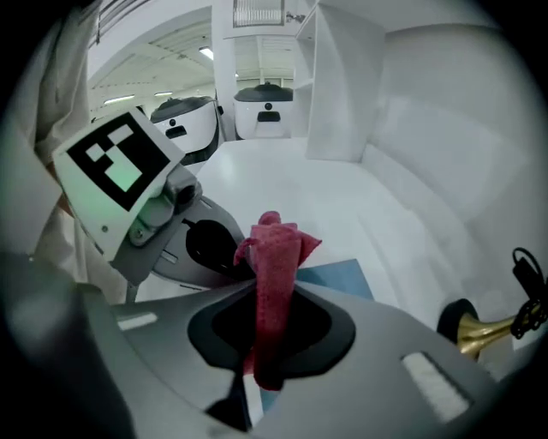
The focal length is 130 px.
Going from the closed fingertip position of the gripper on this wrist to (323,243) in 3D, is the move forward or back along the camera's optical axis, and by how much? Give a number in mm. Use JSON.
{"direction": "forward", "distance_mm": 89}

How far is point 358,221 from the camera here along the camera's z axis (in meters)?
0.23

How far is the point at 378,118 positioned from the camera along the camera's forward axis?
0.30m

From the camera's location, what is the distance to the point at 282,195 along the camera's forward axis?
27.8 centimetres

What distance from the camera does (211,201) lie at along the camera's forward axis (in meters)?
0.13

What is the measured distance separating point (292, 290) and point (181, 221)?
0.351 ft

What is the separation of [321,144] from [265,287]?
0.45 metres

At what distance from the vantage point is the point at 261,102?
0.68 metres

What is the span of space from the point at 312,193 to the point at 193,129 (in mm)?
985

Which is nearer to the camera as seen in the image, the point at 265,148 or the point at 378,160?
the point at 378,160

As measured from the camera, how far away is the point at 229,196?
0.897 ft

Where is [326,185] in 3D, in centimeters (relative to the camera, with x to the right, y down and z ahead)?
(12.7, -7.8, 30.6)

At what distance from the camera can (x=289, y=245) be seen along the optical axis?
0.09 meters

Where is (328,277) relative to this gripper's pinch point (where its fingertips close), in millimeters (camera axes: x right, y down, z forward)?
(75, 25, 46)

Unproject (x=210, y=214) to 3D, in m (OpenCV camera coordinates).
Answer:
(-0.067, -0.002, 0.124)

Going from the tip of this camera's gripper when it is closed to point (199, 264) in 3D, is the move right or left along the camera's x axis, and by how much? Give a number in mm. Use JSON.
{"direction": "left", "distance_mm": 57}

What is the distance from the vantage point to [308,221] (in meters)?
0.23

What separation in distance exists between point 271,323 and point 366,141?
556 millimetres

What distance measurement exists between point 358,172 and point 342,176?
0.266 feet

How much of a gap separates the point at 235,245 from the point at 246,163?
0.33 m

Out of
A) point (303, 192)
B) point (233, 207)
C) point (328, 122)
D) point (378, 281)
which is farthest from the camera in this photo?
point (328, 122)

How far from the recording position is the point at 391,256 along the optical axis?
0.16 meters

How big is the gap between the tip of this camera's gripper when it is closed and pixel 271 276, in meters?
0.03

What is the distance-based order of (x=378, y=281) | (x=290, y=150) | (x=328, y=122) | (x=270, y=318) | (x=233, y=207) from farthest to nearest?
(x=290, y=150), (x=328, y=122), (x=233, y=207), (x=378, y=281), (x=270, y=318)

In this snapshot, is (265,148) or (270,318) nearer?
(270,318)

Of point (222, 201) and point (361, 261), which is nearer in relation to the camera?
point (361, 261)

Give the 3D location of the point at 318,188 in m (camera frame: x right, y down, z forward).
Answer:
(0.103, -0.069, 0.299)
